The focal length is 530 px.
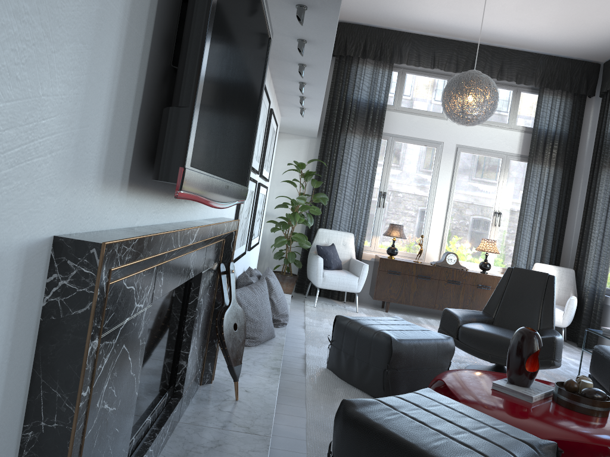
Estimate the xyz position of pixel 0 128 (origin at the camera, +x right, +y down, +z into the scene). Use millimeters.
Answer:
(-361, -93, 626)

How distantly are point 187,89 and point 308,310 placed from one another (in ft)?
14.6

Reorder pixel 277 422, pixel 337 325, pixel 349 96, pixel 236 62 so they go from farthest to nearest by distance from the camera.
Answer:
pixel 349 96
pixel 337 325
pixel 277 422
pixel 236 62

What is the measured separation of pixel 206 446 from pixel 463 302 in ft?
15.2

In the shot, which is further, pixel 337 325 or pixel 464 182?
pixel 464 182

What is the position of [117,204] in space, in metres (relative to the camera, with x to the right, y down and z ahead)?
(-0.38, -0.01, 1.05)

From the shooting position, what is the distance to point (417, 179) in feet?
21.2

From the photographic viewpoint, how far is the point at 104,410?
3.53ft

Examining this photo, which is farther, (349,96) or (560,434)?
(349,96)

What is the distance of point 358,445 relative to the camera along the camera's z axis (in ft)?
5.69

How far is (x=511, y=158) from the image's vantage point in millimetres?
6430

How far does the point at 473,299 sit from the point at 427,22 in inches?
124

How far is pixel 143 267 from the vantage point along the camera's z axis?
3.74ft

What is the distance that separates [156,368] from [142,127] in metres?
0.88

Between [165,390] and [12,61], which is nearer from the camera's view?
[12,61]

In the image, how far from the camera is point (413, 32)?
6309mm

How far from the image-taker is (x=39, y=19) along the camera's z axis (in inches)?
26.4

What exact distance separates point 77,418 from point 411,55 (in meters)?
6.06

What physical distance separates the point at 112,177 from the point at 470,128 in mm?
5999

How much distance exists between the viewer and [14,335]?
74 centimetres

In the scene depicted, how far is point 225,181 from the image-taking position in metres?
1.58

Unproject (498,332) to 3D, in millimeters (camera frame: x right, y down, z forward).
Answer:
(1370, 888, 3728)

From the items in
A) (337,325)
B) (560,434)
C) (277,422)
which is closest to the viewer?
(560,434)
